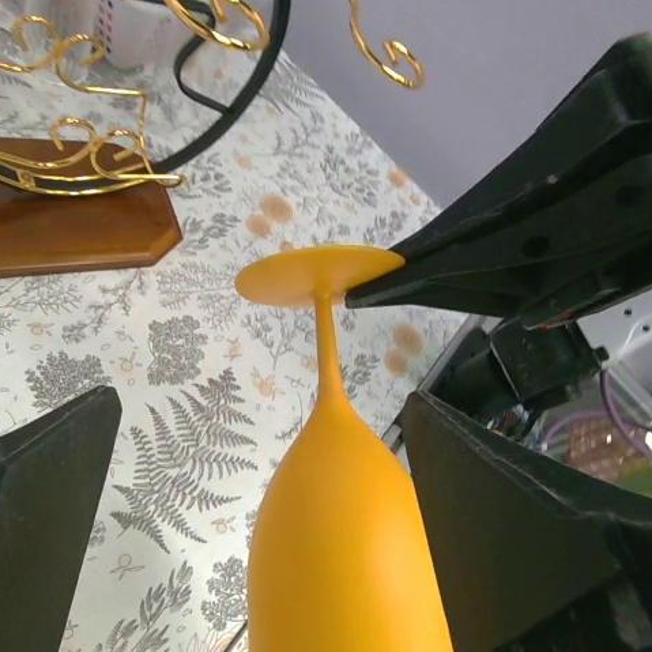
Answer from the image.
Prompt: Should I advise someone starting from the gold curl at (199, 29) to search to the left in the image for the yellow goblet at (340, 566)? Answer in JSON.
Response: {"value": "no"}

Prompt: If the robot finishes with the gold curl at (199, 29) and moves on to the yellow goblet at (340, 566), is its sideways motion in the image to the right or left? Answer in JSON.
Response: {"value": "right"}

